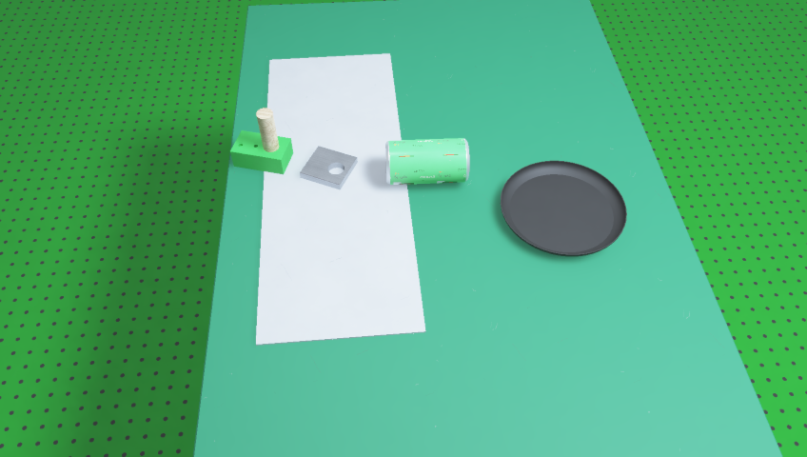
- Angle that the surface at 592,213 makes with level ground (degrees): 0
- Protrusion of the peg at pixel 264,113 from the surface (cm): 6.7
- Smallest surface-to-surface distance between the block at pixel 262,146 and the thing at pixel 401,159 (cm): 14.8
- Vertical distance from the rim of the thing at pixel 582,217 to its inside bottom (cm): 1.5
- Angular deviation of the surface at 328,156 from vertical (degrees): 90
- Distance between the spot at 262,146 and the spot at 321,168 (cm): 9.6
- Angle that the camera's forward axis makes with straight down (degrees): 39
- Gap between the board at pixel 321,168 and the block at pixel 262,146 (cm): 2.7
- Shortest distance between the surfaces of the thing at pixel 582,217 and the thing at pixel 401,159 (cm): 5.3
